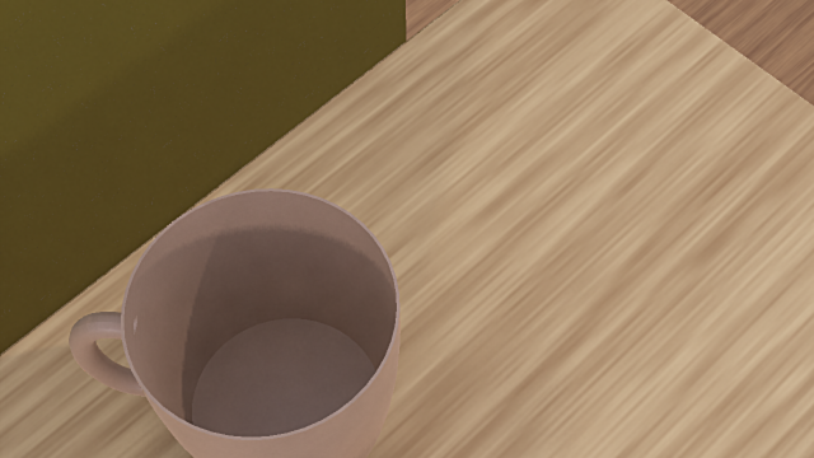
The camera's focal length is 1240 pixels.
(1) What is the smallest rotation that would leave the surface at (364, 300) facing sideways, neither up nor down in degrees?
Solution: 6
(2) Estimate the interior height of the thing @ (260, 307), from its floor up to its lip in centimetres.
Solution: 9.3
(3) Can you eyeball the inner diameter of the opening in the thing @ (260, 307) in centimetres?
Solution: 9.7
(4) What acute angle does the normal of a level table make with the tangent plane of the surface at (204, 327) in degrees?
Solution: 9
